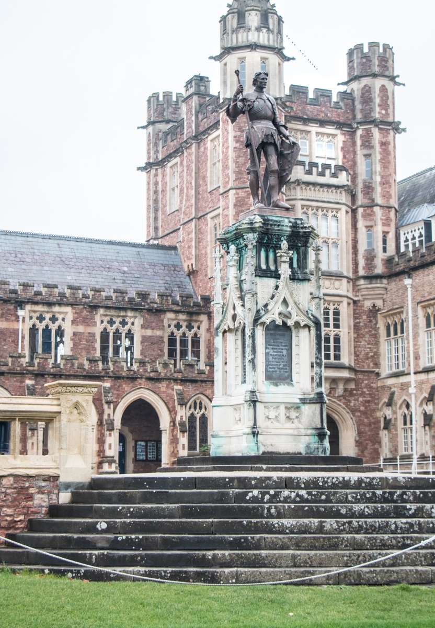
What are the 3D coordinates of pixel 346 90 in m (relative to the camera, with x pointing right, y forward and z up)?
(5.97, 44.22, 10.33)

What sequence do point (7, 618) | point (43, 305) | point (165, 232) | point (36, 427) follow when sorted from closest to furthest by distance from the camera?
1. point (7, 618)
2. point (36, 427)
3. point (43, 305)
4. point (165, 232)

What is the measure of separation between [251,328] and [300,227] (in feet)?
7.28

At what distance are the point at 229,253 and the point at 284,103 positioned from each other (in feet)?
80.9

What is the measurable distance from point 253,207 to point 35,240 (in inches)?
1055

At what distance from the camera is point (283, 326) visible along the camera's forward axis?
17188mm

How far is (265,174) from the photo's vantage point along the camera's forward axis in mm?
18438

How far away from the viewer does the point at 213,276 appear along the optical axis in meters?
42.0

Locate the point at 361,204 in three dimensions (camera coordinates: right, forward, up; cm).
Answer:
(637, 4222, 485)

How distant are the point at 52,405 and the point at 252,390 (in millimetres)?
3589

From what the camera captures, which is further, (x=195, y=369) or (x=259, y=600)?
(x=195, y=369)

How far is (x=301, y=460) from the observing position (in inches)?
632

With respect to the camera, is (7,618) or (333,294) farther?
(333,294)

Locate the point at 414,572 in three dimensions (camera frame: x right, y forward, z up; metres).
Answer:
(2.42, 11.73, -3.17)

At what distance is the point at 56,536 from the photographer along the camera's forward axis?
12.9m

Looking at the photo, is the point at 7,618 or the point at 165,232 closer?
the point at 7,618

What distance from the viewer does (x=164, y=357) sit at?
4181 cm

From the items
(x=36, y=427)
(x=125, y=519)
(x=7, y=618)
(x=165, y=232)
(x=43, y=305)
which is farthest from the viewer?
(x=165, y=232)

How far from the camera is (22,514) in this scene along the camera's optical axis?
14.1 meters

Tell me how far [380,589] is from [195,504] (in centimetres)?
293

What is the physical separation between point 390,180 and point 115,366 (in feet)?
49.2

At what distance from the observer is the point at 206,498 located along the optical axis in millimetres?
13234

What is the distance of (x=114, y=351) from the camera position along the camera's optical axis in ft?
134
